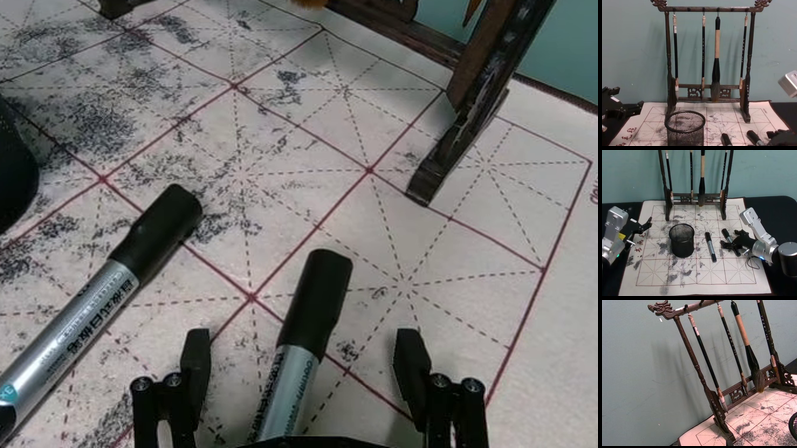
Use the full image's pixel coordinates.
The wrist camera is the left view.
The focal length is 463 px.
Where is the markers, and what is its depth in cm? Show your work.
Position in the image: (85, 315)
Endpoints: (43, 329), (76, 358)
Apparent span = √((76 − 43)² + (358 − 329)²) = 44 px
Physical span ≈ 1.7 cm
Distance = focal length × physical span ÷ apparent span = 463 × 1.7 ÷ 44 = 17.9 cm
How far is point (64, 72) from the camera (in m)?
0.287
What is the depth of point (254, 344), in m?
0.189
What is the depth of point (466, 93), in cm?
23.3
